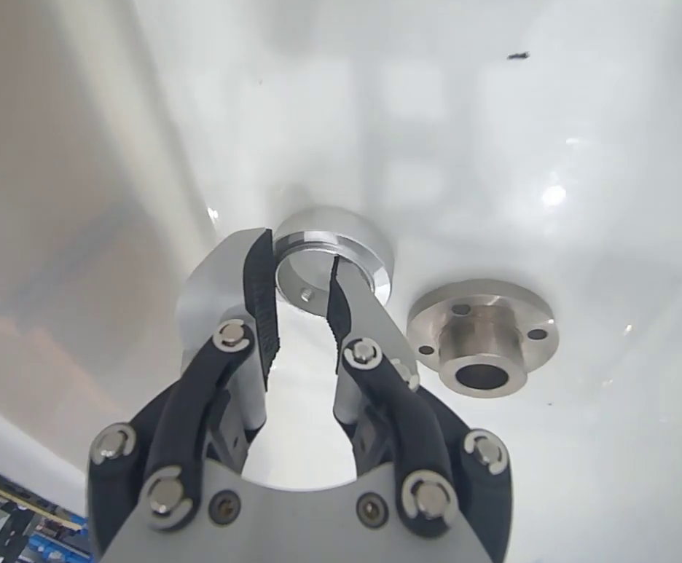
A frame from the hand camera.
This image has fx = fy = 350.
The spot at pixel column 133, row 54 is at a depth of 9 cm.
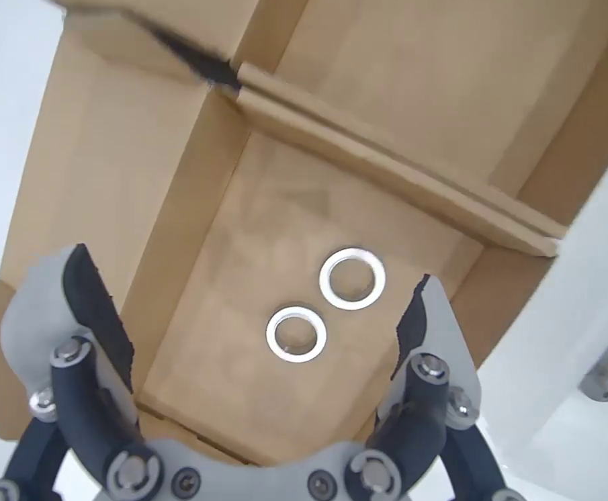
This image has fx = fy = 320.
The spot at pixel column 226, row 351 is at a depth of 29 cm.
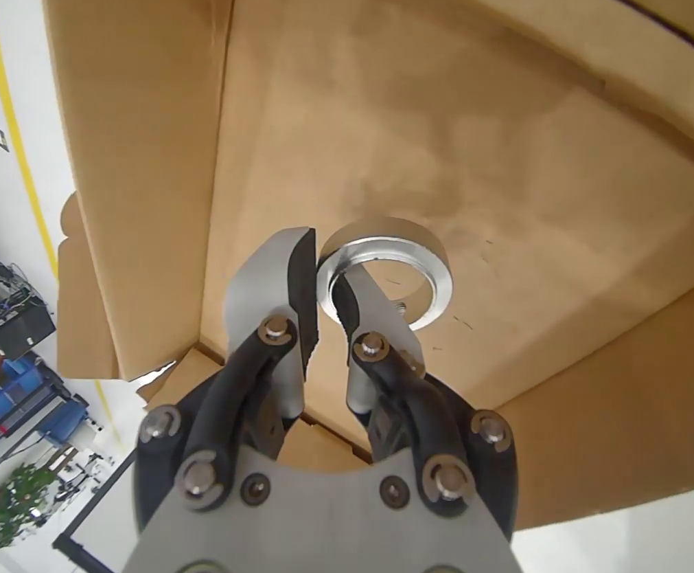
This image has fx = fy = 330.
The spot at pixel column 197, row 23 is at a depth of 11 cm.
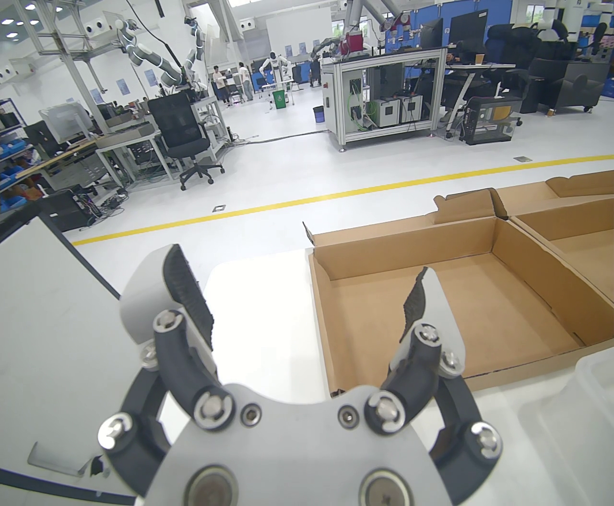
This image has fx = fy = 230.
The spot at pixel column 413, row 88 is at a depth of 303 cm.
